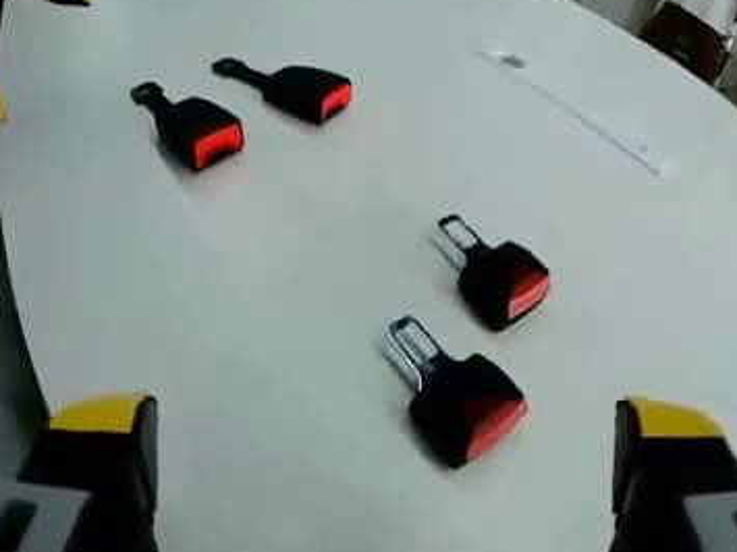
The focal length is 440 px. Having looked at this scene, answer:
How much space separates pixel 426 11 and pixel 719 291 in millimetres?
572

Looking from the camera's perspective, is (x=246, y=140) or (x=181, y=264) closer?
(x=181, y=264)

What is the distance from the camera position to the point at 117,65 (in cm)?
39.0

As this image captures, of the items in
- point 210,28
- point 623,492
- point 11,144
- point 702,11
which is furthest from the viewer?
point 702,11

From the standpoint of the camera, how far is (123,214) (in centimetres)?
27.4

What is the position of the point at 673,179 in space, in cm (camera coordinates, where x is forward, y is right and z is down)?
(41.7, 35.9, -9.9)

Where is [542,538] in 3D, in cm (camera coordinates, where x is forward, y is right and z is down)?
(19.0, 9.1, 14.3)

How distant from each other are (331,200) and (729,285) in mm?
389

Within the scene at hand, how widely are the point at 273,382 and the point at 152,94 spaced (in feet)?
0.999

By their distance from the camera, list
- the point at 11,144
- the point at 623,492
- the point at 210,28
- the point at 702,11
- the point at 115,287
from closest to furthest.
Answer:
the point at 623,492 → the point at 115,287 → the point at 11,144 → the point at 210,28 → the point at 702,11

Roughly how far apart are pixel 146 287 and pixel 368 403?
0.148m

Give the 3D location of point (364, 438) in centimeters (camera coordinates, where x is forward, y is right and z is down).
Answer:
(21.6, -0.2, 8.4)

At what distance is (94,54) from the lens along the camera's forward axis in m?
0.400

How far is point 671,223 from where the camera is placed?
0.366 metres

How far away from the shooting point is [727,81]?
196.2 cm

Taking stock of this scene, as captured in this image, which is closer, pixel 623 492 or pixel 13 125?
pixel 623 492

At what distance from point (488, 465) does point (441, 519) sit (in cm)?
3.9

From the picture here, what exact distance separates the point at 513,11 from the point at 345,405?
0.785 m

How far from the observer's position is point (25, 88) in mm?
347

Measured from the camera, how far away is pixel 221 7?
20.18 inches

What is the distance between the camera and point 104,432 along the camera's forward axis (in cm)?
9.2

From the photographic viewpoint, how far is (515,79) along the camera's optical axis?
0.488m

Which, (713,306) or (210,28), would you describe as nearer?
(713,306)
